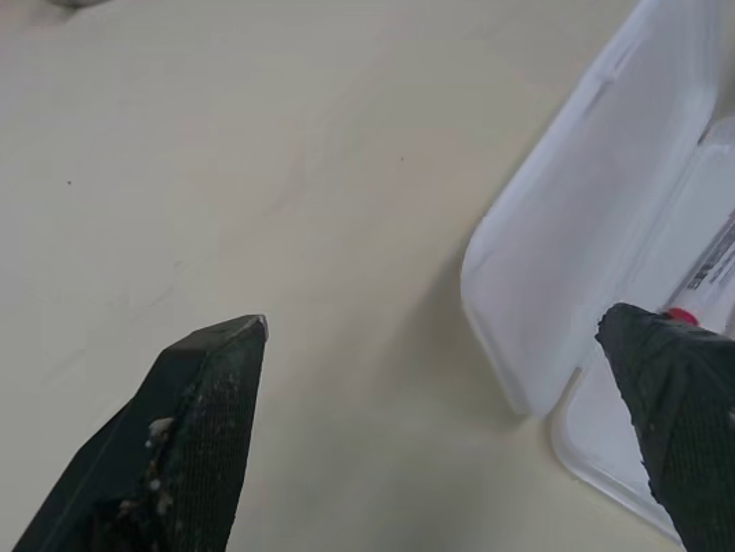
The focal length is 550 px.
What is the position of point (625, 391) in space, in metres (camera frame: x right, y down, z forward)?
(0.045, 0.020, 0.092)

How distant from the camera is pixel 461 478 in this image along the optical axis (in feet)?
0.636

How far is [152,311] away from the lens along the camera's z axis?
237 millimetres

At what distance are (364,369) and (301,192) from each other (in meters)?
0.097

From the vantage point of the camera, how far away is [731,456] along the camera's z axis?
2.49 inches

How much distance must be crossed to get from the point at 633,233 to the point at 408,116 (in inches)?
5.03

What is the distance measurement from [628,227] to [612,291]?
0.031 metres

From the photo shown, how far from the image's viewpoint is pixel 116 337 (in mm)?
232

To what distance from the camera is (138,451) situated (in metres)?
0.062

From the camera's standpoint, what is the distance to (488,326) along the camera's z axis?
155mm

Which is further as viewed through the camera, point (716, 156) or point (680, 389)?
point (716, 156)

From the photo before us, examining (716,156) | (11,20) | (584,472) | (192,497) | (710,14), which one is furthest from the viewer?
(11,20)

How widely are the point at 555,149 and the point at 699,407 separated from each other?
4.10 inches

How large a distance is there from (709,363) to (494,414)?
14.0 cm

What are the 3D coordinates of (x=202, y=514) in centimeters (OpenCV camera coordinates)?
(-2.1, 3.1, 7.0)

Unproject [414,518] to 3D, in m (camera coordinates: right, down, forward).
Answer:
(0.016, 0.085, 0.187)

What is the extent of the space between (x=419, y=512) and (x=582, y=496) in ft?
0.193

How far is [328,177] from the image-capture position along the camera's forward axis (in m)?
0.270

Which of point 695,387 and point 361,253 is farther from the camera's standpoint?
point 361,253

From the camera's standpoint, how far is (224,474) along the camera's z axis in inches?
3.08

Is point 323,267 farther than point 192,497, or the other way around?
point 323,267

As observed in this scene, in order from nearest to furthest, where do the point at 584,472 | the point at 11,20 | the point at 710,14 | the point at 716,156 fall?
the point at 584,472 < the point at 710,14 < the point at 716,156 < the point at 11,20

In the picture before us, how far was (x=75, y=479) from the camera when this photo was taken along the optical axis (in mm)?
61
